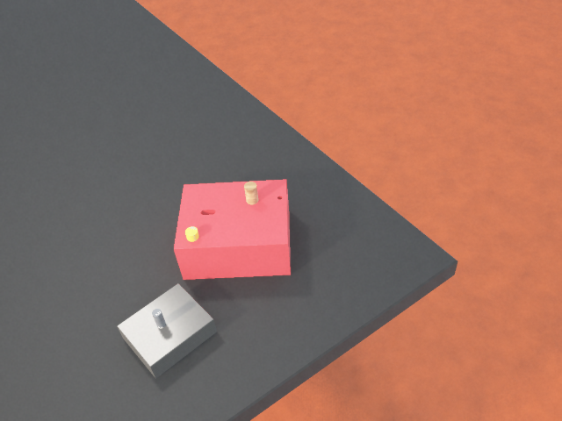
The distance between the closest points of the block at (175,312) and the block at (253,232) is 2.3 cm.
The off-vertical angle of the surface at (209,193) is 90 deg.
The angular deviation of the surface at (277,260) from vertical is 0 deg.
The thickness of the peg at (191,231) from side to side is 1.4 cm.
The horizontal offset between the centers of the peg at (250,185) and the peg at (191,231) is 8.3 cm.
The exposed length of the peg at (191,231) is 1.0 cm.
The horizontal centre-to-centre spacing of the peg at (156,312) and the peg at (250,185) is 17.1 cm.
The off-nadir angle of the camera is 43 deg.
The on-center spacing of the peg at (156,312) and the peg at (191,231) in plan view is 9.6 cm.
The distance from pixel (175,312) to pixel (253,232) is 11.9 cm.
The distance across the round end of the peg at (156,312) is 0.9 cm.
